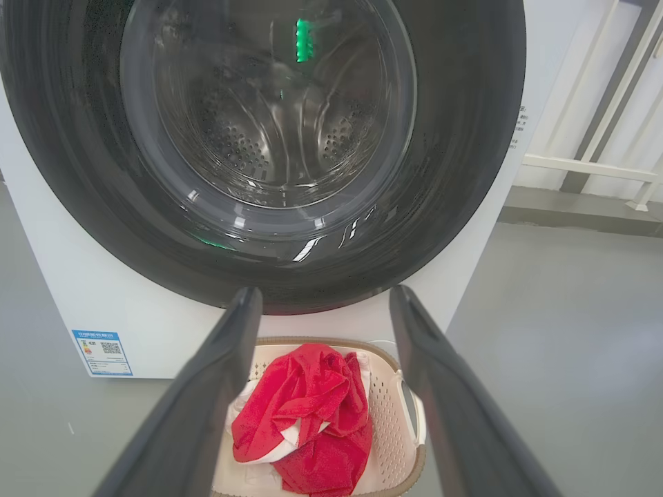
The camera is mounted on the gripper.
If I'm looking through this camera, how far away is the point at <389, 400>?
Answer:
521mm
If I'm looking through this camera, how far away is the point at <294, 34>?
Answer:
344mm
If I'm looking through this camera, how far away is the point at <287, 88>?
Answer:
386mm
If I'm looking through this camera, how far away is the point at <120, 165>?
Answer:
370mm
